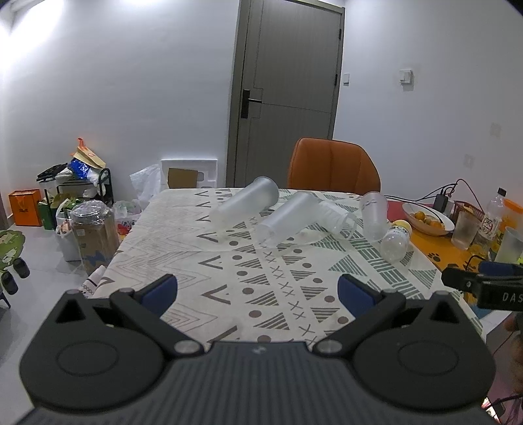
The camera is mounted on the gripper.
Suppose a light puff of air blows the frosted white plastic cup seen at 298,213 slightly toward the camera's left. Do the frosted white plastic cup seen at 298,213 and the bottle seen at 395,242 end up closer together or further apart?

further apart

Sweeping across the image from its right edge, which of the bottle seen at 395,242 or the frosted white plastic cup seen at 298,213 would the gripper draw level with first?

the bottle

